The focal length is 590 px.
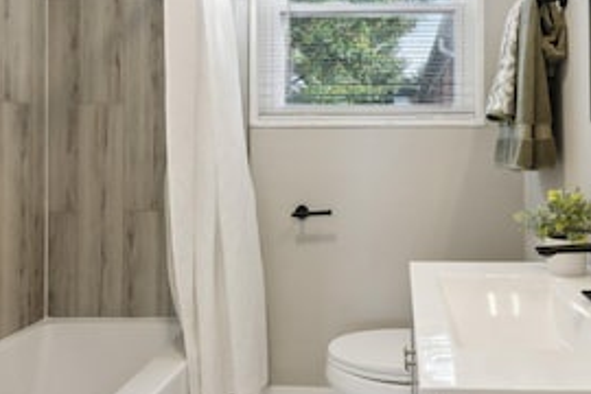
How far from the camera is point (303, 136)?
2.50 m

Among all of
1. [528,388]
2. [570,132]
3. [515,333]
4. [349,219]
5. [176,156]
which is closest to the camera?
[528,388]

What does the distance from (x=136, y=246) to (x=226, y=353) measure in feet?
2.09

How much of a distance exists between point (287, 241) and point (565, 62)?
1342 millimetres

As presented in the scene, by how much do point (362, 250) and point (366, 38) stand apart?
0.90m

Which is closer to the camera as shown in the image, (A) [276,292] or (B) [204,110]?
(B) [204,110]

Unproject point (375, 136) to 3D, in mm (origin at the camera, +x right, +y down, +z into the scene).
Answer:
(347, -261, 2440)

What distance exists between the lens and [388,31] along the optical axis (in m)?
2.44

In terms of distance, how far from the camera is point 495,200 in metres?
2.37

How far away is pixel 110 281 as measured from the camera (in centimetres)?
264

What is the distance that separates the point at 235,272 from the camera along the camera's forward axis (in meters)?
2.21

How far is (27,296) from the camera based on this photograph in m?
2.58

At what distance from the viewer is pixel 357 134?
2.45 m

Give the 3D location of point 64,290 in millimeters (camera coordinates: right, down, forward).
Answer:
(-930, 367, 2677)

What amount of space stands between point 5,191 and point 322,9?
1.42 m

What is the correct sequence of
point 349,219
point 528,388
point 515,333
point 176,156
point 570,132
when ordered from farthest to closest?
point 349,219 → point 176,156 → point 570,132 → point 515,333 → point 528,388

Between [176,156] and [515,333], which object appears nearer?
[515,333]

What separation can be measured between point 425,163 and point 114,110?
4.31ft

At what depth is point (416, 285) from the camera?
1443 mm

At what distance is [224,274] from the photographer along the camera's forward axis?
2.21 metres

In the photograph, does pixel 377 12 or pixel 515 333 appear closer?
pixel 515 333

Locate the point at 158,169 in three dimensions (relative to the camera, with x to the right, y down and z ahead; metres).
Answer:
(-0.55, -0.13, 2.58)

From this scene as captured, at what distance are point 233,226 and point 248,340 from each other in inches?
17.3
